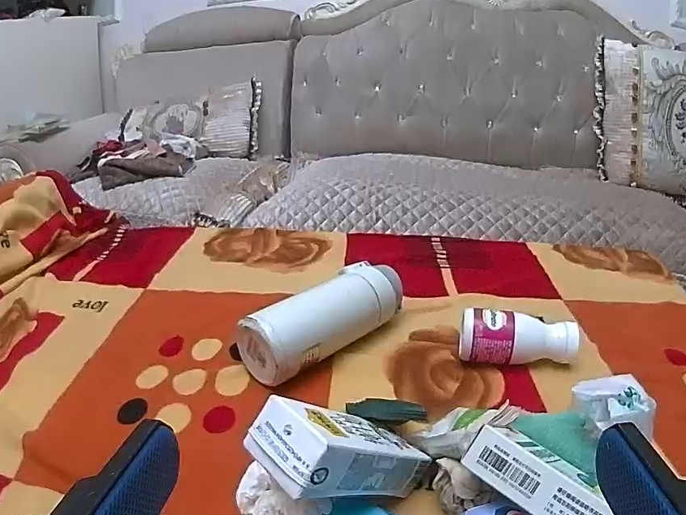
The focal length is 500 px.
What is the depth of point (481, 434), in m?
0.270
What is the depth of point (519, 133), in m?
1.634
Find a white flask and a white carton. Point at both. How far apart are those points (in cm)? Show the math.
White flask: at (302, 330), depth: about 41.8 cm
White carton: at (315, 451), depth: about 22.9 cm
Gap across the image: about 5.7 cm
Depth gap = 41.8 - 22.9 = 18.9 cm
Total distance = sqrt(gap across the image^2 + depth gap^2) = sqrt(5.7^2 + 18.9^2) = 19.7 cm
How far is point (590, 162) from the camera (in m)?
1.635
